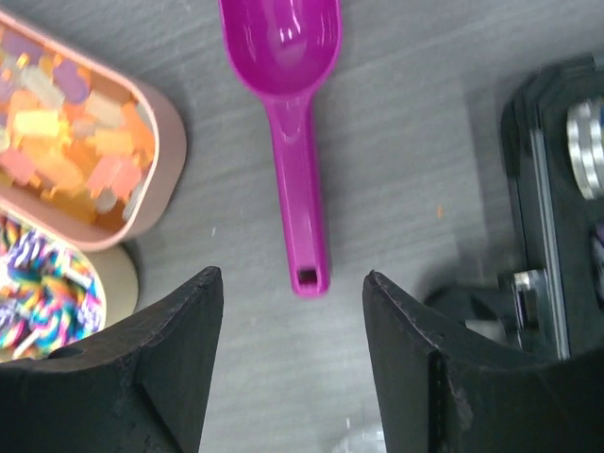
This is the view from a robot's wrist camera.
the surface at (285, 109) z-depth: 0.202 meters
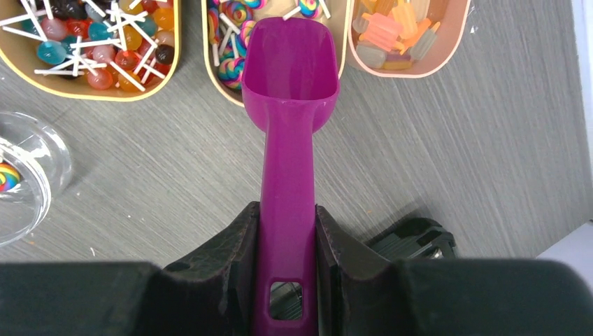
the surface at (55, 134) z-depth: 0.236 meters
